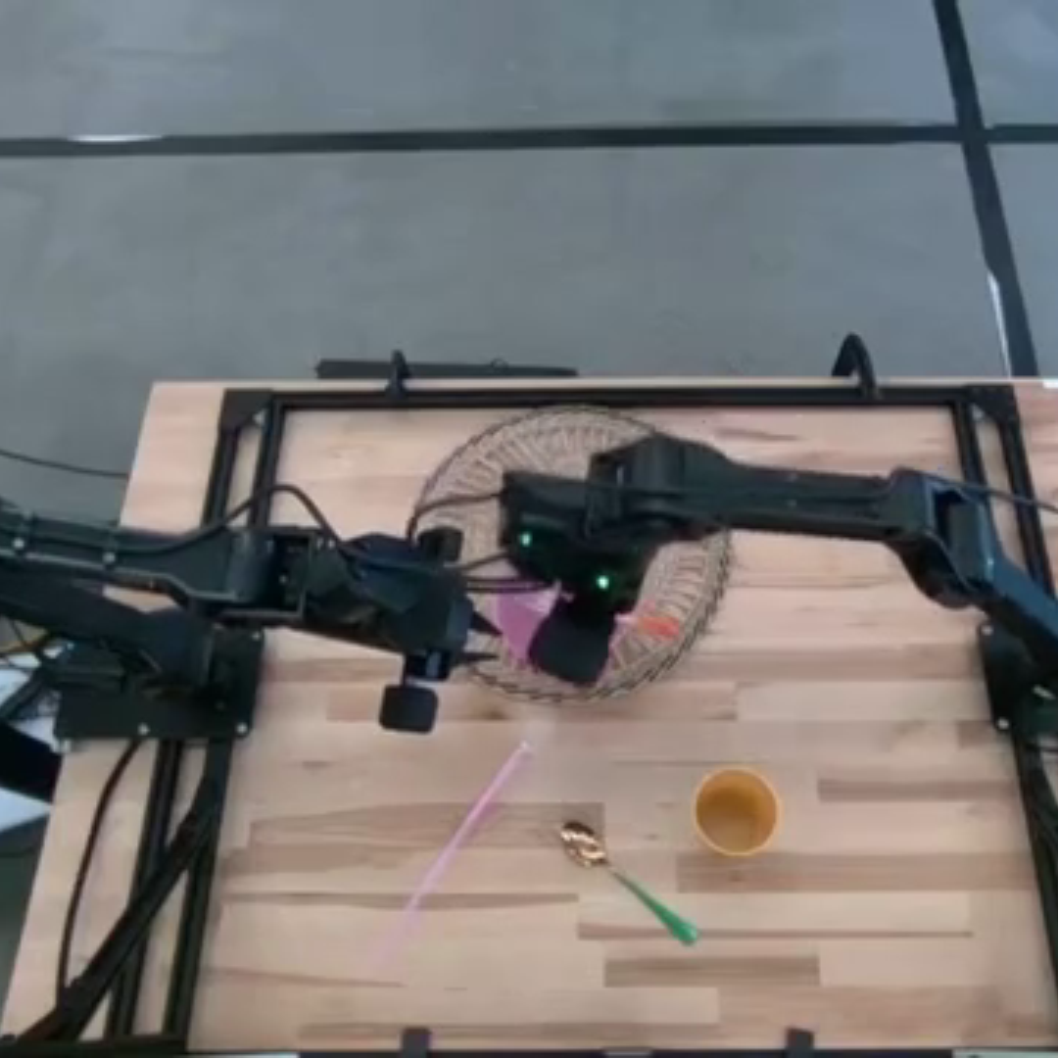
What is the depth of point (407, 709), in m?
0.776
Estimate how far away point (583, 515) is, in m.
0.714
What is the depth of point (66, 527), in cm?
70.9
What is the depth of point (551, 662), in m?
0.771
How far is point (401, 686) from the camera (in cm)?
77.8
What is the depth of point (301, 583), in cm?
68.8
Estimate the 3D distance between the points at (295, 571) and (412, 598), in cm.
9.6
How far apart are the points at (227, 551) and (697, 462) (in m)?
0.370
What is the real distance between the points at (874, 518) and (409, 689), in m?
0.397
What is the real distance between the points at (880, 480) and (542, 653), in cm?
30.0
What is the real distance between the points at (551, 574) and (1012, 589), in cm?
38.7
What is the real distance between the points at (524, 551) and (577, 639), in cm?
8.6
